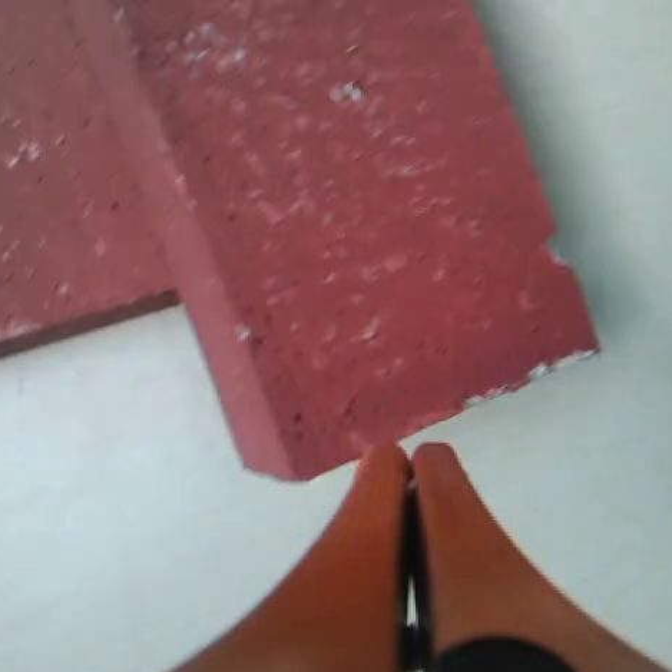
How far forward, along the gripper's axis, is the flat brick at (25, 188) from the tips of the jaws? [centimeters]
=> 12.6 cm.
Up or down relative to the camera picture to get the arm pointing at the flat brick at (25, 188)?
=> Up.
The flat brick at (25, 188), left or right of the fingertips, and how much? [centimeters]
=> Left: 12.2 cm.
